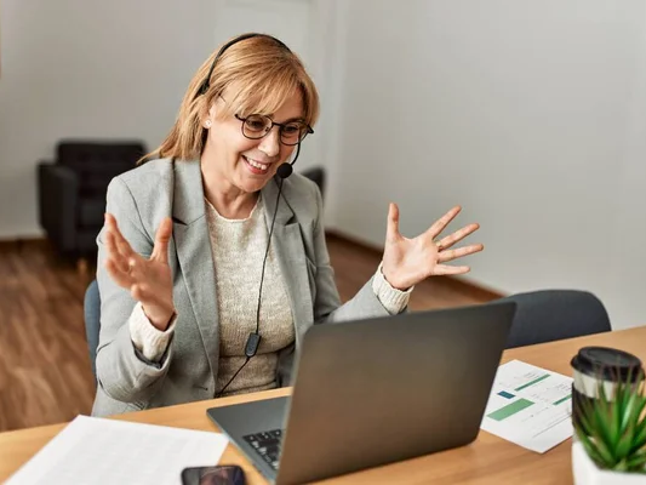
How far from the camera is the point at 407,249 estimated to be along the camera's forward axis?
1.53 meters

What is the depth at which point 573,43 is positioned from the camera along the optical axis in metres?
4.22

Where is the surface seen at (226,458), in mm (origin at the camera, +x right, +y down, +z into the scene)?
(-139, 309, 1044)

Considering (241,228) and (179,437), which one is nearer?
(179,437)

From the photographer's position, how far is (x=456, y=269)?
1.44 m

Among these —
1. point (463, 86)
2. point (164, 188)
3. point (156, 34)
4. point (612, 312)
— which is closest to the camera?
point (164, 188)

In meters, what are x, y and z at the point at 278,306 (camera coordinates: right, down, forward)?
(-0.10, 0.14, 1.60)

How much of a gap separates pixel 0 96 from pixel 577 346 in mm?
5080

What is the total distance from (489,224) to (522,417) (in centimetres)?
376

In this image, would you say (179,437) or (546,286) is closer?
(179,437)

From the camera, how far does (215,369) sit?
58.0 inches

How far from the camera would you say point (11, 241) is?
18.9 feet

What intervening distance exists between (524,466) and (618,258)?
322cm

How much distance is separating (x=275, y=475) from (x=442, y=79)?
4.66m

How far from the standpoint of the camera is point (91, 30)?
573 centimetres

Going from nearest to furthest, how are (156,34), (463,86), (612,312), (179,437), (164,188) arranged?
1. (179,437)
2. (164,188)
3. (612,312)
4. (463,86)
5. (156,34)

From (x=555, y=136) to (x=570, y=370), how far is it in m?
3.13

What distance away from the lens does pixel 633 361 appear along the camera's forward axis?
98cm

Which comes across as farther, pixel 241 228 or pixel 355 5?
pixel 355 5

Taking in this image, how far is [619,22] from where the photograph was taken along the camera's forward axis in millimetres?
3960

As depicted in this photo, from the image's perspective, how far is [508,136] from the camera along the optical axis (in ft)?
15.4

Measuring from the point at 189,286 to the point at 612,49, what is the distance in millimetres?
3325

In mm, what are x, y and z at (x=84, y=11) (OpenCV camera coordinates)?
(-1861, -1800, 5672)
